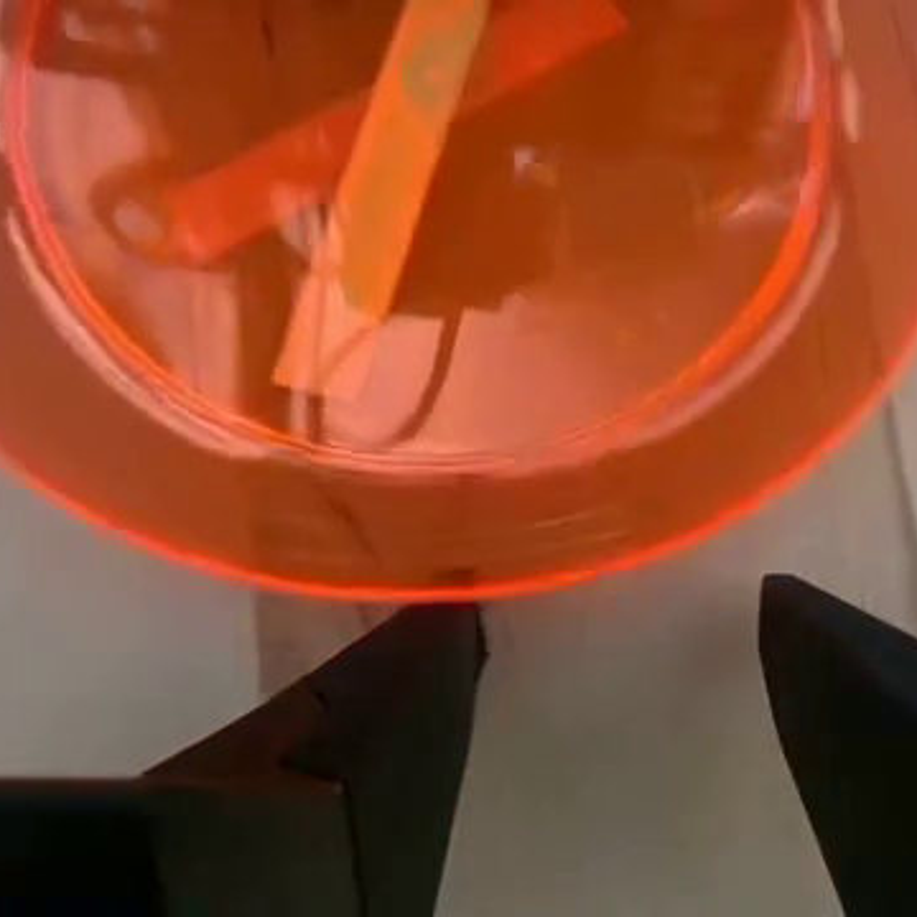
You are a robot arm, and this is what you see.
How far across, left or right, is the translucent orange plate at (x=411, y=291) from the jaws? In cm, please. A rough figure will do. 3 left
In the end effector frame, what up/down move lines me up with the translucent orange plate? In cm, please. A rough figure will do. 4 up
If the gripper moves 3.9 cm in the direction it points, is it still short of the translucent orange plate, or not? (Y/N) N
